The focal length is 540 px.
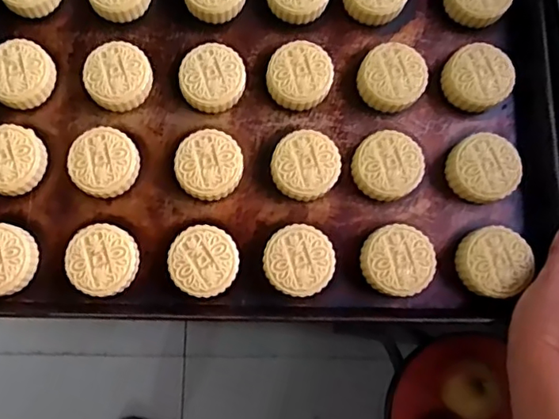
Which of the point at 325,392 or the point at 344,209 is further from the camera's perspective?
the point at 325,392

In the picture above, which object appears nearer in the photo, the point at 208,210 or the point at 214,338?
the point at 208,210

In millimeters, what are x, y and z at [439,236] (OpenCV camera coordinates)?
(157, 26, 551)

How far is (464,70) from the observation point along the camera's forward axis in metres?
0.549

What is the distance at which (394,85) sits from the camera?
1.776 feet

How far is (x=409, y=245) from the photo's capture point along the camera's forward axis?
1.701 ft

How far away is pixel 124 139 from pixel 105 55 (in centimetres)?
8.8

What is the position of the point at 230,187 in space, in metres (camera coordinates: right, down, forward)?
(-0.048, -0.022, 0.522)

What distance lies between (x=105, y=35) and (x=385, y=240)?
358 mm

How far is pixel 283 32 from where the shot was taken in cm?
57.4

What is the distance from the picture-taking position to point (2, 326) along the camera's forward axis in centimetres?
123.6

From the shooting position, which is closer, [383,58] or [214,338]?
[383,58]

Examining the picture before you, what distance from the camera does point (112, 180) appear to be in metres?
0.508

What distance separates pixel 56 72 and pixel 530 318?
509mm

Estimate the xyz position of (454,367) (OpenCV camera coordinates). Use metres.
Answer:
(0.266, 0.240, 0.865)

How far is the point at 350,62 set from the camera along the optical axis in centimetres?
57.2

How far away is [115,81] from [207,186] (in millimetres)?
140

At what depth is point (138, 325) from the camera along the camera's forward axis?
1326mm

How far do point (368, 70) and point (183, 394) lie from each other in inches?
39.12

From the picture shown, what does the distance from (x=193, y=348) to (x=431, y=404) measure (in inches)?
25.12

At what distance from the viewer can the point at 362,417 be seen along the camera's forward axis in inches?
50.21
